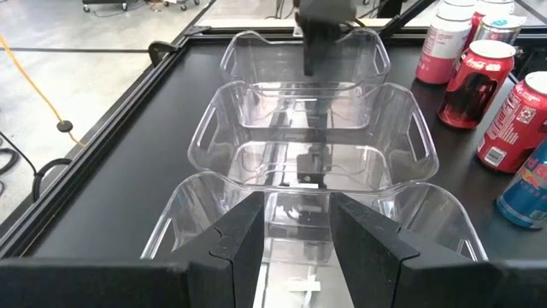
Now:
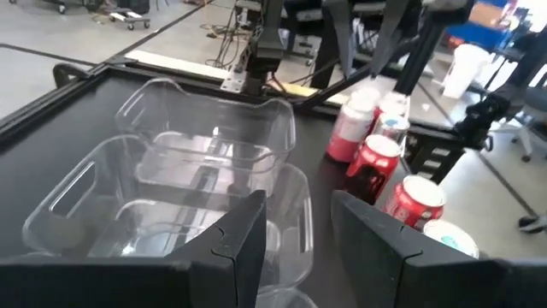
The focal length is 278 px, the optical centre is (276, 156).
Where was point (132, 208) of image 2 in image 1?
[246, 149]
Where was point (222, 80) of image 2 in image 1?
[293, 28]
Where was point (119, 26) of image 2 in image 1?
[173, 10]
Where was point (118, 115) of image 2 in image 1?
[220, 68]
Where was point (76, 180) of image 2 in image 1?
[208, 121]
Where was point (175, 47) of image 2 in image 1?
[227, 17]
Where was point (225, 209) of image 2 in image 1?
[327, 140]
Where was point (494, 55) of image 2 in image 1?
out of view
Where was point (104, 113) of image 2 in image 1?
[198, 77]
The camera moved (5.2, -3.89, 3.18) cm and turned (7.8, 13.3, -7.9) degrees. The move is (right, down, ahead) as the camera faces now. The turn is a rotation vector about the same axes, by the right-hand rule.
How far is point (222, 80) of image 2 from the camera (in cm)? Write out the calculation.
In image 1: (293, 28)
Lens distortion: small
Without the rotation = (293, 28) rotated by (-7.8, -13.3, 7.9) degrees = (243, 70)
Shift in x = 243 - 222 = 21 px
Pixels from centre = 243 - 276 = -33 px
Depth = (focal length * move right - pixels from centre * move ahead) / shift = (278 * 5.2 - (-33) * 3.18) / 21 = (1445.6 - (-104.94)) / 21 = 1550.54 / 21 = 73.8 cm
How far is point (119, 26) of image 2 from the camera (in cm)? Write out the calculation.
In image 1: (173, 10)
Lens distortion: small
Without the rotation = (173, 10) rotated by (-7.8, -13.3, 7.9) degrees = (122, 25)
Shift in x = 122 - 119 = 3 px, too small to triangulate
Depth by eye ~ 353.9 cm
